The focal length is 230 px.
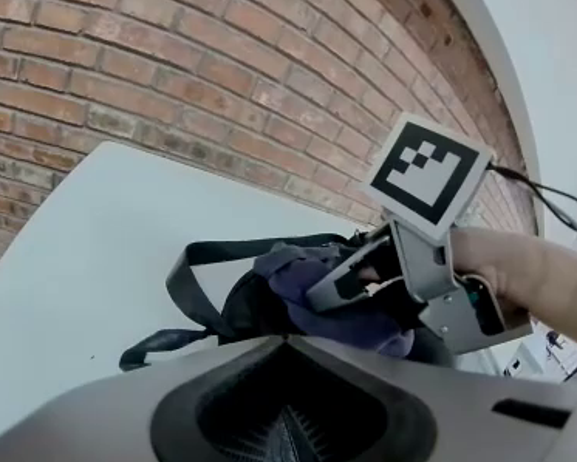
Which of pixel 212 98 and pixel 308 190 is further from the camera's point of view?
pixel 308 190

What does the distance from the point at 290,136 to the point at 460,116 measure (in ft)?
2.03

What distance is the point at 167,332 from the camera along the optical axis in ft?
0.57

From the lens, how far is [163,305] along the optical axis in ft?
0.71

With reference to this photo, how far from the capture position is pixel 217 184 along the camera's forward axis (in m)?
0.49

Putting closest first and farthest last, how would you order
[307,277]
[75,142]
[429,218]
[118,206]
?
1. [429,218]
2. [307,277]
3. [118,206]
4. [75,142]

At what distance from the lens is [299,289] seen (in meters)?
0.23

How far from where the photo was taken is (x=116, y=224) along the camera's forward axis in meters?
0.26

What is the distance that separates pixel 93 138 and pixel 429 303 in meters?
0.61

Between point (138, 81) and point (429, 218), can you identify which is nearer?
point (429, 218)

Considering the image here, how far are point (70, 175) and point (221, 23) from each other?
0.38 meters

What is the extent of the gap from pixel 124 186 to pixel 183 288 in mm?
244

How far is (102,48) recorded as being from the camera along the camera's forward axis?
0.29m

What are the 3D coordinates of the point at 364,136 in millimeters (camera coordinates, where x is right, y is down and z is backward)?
(207, -256, -594)

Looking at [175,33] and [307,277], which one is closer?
[307,277]

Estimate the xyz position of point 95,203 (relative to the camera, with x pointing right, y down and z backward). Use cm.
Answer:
(-26.3, -3.8, -26.2)

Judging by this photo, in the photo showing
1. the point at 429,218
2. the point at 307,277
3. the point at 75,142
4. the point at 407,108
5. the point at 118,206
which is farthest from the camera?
the point at 407,108

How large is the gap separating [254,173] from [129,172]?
11.30 inches

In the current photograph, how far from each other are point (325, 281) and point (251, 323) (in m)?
0.08

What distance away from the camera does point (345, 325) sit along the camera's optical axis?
200 millimetres

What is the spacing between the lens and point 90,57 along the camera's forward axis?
0.962 ft

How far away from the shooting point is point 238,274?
31.0 centimetres

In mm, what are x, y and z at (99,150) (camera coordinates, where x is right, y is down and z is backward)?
(-355, -152, -354)
